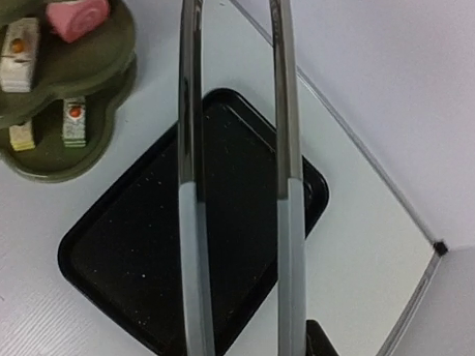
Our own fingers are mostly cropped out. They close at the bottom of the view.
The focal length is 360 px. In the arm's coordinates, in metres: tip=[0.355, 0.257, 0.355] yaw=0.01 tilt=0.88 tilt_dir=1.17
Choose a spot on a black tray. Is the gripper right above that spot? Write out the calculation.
Black tray: at (119, 256)
Where the gripper would land: (249, 339)
Gap right in the picture ≈ -0.009 m
Gap up in the picture ≈ 0.039 m
Picture right, in the arm's axes = (cos(yaw), sin(yaw)) = (cos(0.01), sin(0.01)) = (1.000, 0.010)
Picture up, in the arm's axes = (-sin(yaw), cos(yaw)) = (-0.010, 1.000)
Move = gap right × picture right + gap up × picture up = -0.009 × (1.000, 0.010) + 0.039 × (-0.010, 1.000) = (-0.009, 0.039) m
Goal = tip + move = (0.355, 0.257) + (-0.009, 0.039) = (0.346, 0.296) m
Distance to move = √((-0.009)² + 0.039²) = 0.040 m
Lined up (within 0.02 m)? 0.040 ≥ 0.02, so no
